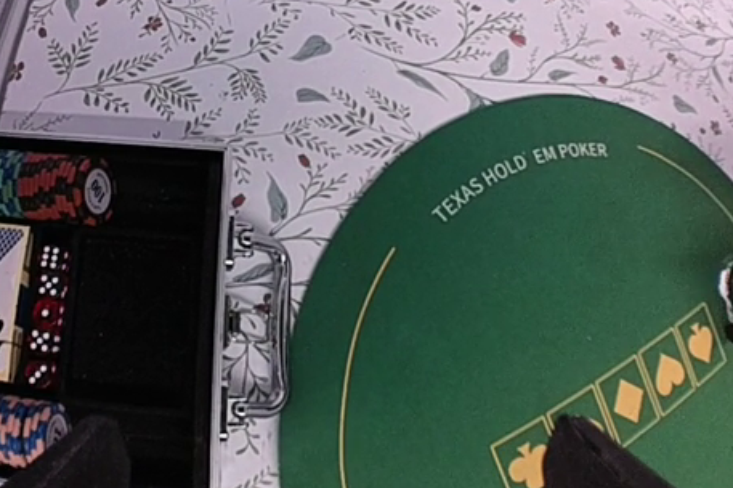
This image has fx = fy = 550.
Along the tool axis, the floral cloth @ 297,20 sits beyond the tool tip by 34.1 cm.
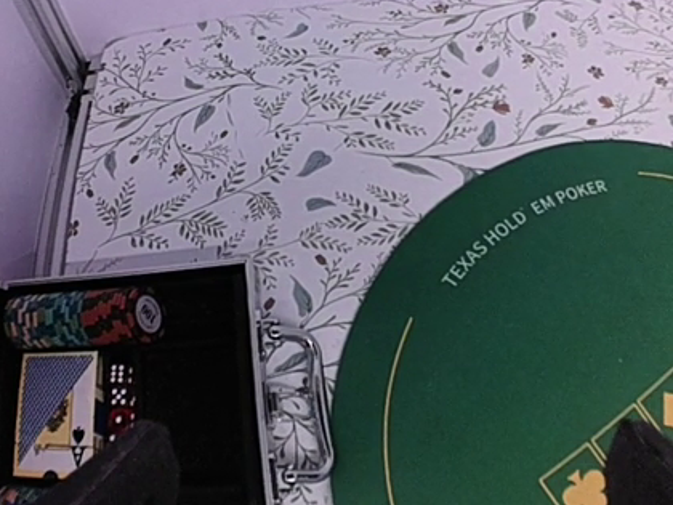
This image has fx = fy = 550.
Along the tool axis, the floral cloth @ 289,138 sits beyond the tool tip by 36.8 cm.
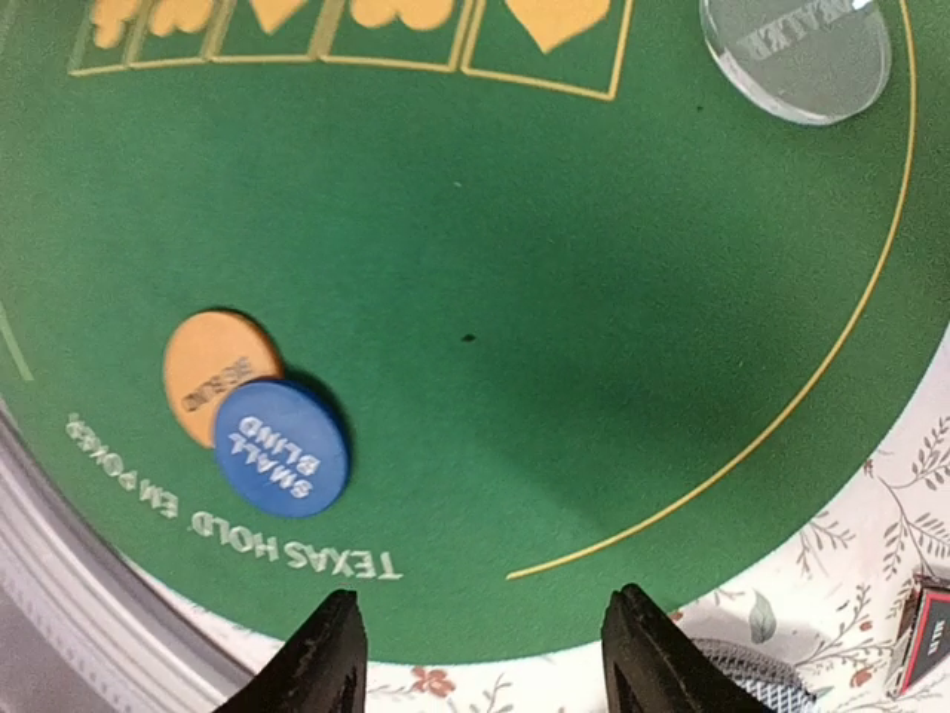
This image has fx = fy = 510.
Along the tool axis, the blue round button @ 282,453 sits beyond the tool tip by 6.1 cm.
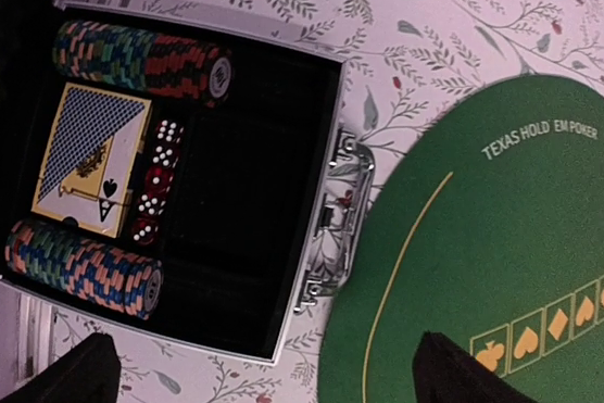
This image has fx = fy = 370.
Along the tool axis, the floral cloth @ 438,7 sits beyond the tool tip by 23.7 cm.
